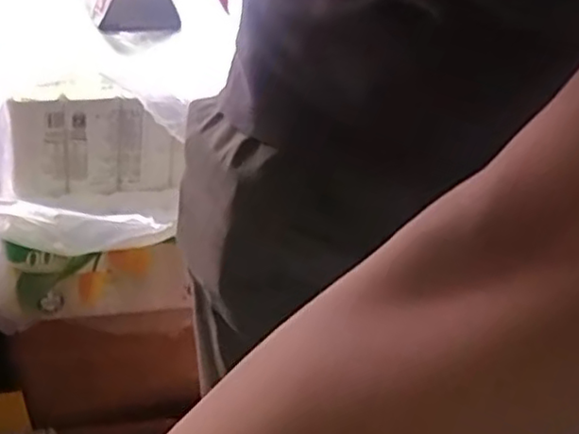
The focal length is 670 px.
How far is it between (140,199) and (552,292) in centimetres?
74.5

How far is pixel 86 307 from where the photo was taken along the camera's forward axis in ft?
2.707

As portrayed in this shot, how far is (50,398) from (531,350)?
96.1cm

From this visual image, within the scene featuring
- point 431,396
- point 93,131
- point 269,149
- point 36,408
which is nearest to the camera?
point 431,396

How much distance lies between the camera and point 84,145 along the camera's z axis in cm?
79.8

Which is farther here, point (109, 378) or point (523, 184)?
point (109, 378)

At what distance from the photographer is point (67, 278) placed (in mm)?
786

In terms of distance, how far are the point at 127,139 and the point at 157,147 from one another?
0.042 m

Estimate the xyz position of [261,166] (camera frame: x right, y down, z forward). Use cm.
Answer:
(-2.1, -3.3, 44.4)

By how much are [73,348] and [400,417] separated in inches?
37.18

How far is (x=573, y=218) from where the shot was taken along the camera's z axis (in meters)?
0.180

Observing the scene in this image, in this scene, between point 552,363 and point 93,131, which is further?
point 93,131

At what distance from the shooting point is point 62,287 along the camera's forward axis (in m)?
0.790

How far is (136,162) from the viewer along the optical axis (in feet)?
2.749

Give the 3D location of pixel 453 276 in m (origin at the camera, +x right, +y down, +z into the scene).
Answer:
(0.043, 0.017, 0.193)

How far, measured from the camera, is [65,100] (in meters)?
0.757

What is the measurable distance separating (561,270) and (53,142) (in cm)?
70.1

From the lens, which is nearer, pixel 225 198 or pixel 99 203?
pixel 225 198

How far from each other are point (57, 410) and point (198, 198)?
675mm

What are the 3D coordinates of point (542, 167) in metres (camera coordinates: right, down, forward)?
(0.065, -0.013, 0.194)

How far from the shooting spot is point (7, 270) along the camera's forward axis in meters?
0.753

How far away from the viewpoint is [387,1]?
389 millimetres

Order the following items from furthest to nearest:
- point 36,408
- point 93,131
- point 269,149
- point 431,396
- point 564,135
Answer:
point 36,408 → point 93,131 → point 269,149 → point 564,135 → point 431,396
